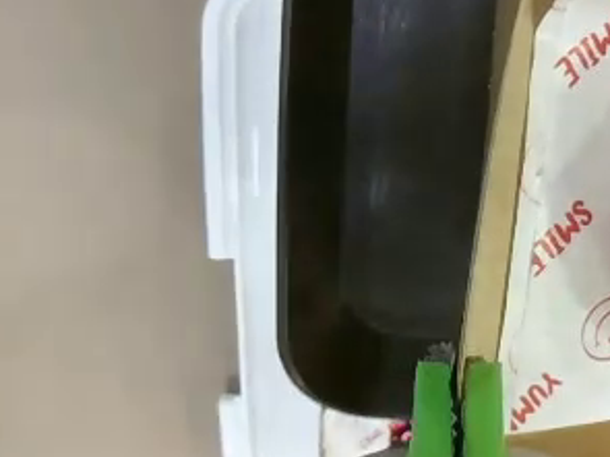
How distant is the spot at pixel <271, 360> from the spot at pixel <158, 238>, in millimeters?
109mm
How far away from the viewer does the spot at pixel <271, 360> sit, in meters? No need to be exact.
0.49m
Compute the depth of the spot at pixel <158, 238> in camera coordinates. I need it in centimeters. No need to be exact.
48cm
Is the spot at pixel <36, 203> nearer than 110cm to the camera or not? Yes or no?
yes
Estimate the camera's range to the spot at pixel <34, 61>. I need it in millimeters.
452mm
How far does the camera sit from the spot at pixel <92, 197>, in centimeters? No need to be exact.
48cm
